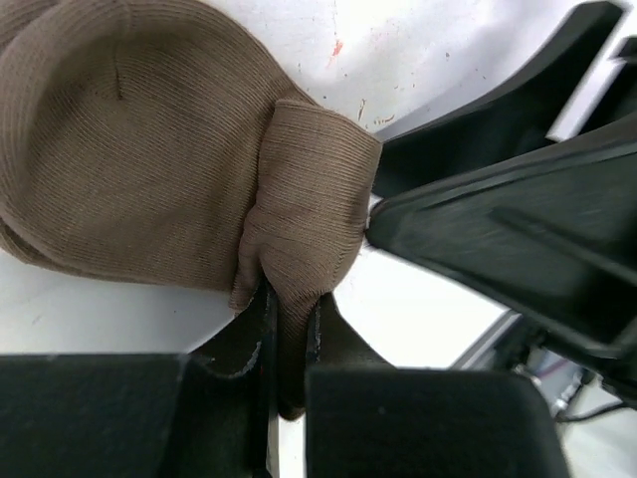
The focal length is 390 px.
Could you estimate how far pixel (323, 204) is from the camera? 121 millimetres
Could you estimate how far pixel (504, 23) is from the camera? 213 millimetres
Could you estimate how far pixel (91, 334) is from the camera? 123 millimetres
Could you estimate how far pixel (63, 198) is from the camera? 99 millimetres
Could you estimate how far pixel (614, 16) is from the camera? 146 millimetres
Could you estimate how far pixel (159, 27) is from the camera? 98 millimetres
